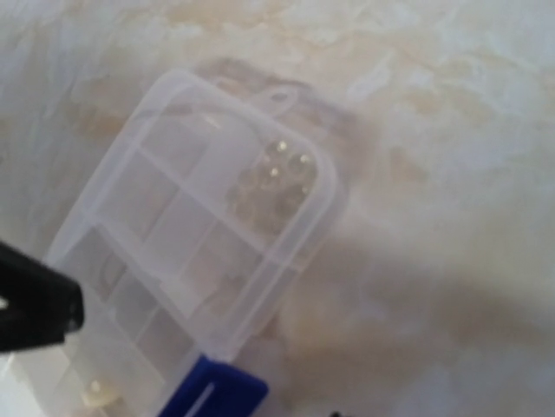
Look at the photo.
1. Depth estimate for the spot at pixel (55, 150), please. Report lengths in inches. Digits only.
7.0
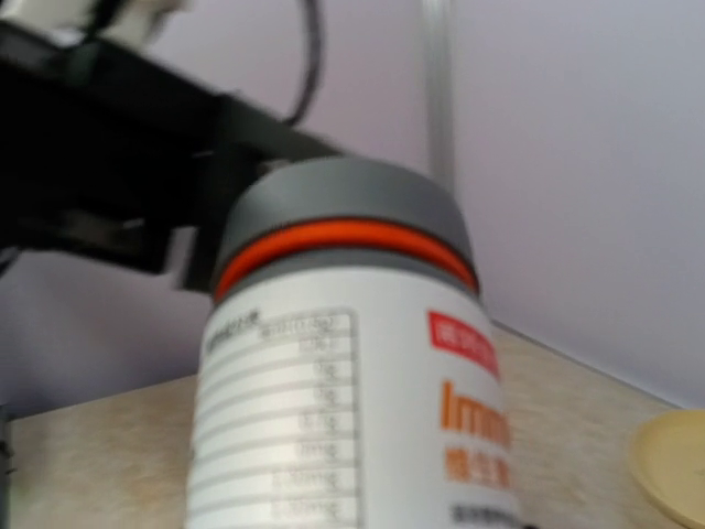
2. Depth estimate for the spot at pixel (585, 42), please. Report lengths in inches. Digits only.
26.0
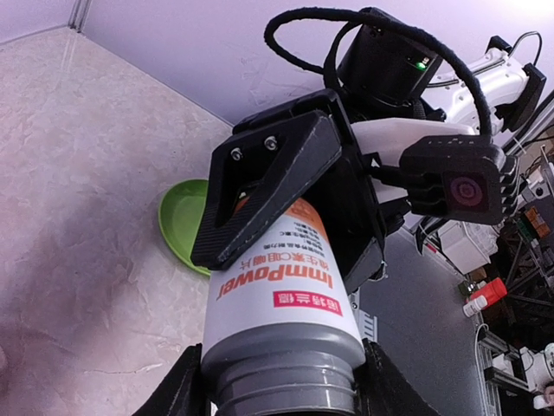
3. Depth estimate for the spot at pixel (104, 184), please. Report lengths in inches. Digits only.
13.1
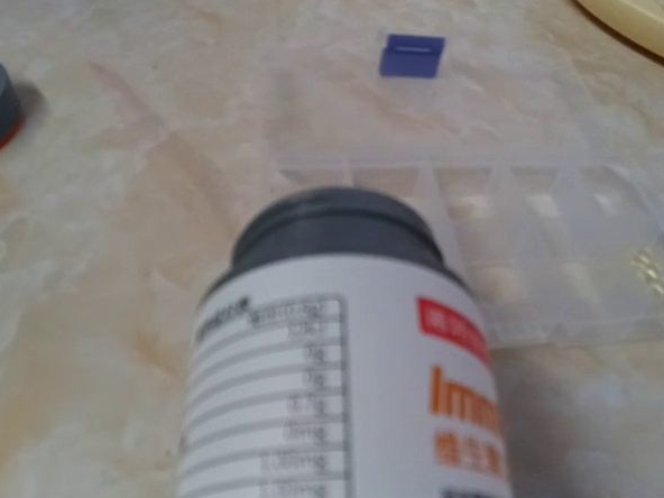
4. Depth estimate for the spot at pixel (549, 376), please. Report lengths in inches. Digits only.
5.8
